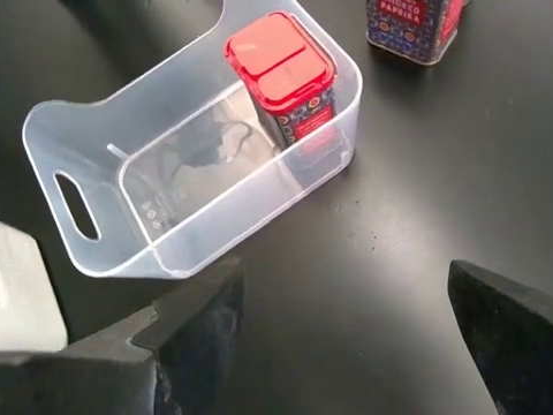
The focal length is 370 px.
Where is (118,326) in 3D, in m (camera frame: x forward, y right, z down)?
(0.069, -0.028, 0.021)

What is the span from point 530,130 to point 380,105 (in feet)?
0.36

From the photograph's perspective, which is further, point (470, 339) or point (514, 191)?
point (514, 191)

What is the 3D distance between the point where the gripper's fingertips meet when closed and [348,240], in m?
0.16

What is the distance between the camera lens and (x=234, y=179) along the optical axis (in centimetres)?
30.0

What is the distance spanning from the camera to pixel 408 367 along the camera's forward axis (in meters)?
0.23

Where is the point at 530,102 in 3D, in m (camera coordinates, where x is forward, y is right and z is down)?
(0.261, 0.189, -0.079)

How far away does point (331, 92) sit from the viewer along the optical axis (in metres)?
0.22

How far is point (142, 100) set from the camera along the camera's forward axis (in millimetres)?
296

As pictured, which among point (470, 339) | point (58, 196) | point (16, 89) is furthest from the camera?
point (16, 89)

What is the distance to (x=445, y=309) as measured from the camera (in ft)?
0.76

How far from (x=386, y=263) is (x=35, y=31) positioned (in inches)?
17.15

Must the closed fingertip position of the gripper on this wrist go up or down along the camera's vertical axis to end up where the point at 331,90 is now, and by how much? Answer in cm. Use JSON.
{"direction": "up", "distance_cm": 8.8}

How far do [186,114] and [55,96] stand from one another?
5.81 inches

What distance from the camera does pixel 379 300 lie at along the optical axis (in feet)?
0.80

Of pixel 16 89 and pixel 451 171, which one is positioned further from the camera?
pixel 16 89

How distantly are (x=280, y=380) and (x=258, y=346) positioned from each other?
0.087 feet

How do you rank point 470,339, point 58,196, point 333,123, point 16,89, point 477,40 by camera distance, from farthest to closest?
1. point 16,89
2. point 477,40
3. point 58,196
4. point 333,123
5. point 470,339

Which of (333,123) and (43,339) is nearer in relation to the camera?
(333,123)

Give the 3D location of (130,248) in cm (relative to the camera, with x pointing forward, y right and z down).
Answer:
(27.9, -10.4, 3.0)

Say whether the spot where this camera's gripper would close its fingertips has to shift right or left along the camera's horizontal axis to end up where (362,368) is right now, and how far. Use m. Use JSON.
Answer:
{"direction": "right", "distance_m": 0.034}

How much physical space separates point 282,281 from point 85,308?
15.4 cm

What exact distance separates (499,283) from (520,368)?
1.9 cm

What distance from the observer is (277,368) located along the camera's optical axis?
246mm

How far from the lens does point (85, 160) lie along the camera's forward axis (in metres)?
0.30

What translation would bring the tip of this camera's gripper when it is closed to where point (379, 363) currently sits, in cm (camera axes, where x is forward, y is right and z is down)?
(12.4, 4.5, 8.0)

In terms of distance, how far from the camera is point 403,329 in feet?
0.77
